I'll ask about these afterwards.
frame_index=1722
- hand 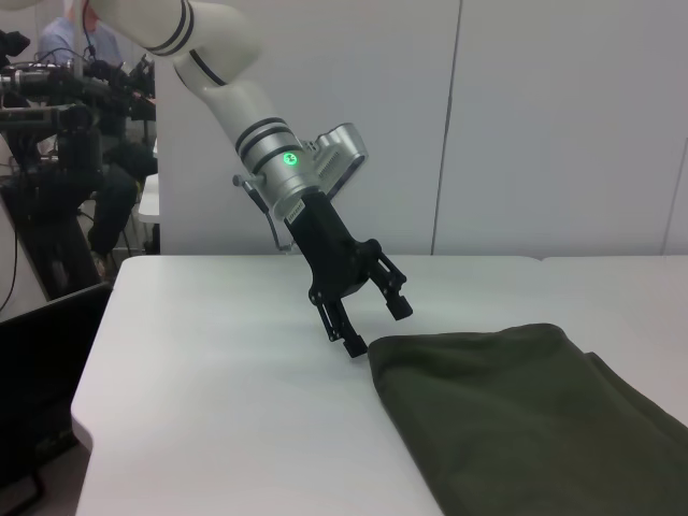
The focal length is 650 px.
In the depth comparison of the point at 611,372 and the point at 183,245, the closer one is the point at 611,372.
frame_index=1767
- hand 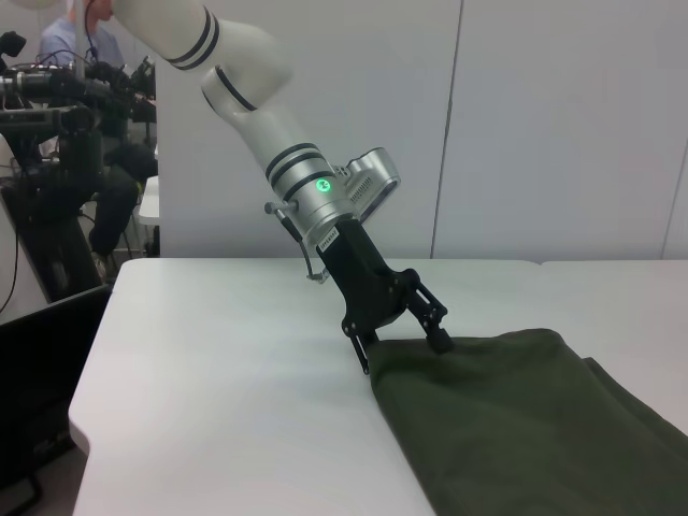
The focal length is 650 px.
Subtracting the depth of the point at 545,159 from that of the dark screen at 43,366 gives -26.7 centimetres.
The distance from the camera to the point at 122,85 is 156.6 centimetres.
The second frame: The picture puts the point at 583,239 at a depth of 104.1 centimetres.
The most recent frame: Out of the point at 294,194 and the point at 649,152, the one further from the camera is the point at 649,152.
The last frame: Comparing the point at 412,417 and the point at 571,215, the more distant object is the point at 571,215.
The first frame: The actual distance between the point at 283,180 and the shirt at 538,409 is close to 30.6 centimetres.
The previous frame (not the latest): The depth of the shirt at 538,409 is 55.7 centimetres.
